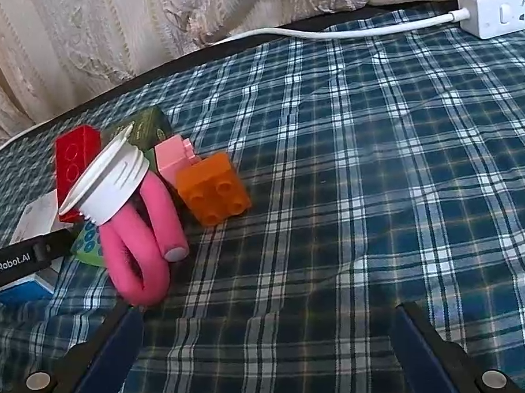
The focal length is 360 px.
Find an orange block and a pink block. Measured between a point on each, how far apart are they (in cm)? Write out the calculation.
Orange block: pixel (209, 186), depth: about 18.7 cm
Pink block: pixel (174, 153), depth: about 21.5 cm
Difference in the image plane: about 3.6 cm
Depth difference = 21.5 - 18.7 = 2.8 cm
Straight-line distance = sqrt(difference in the image plane^2 + depth difference^2) = sqrt(3.6^2 + 2.8^2) = 4.6 cm
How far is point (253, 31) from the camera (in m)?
0.389
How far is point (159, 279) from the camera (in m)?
0.173
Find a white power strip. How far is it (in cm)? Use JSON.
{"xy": [507, 7], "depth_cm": 22.5}
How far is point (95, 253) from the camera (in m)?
0.204
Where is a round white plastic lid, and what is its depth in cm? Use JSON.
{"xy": [113, 176], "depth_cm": 17.2}
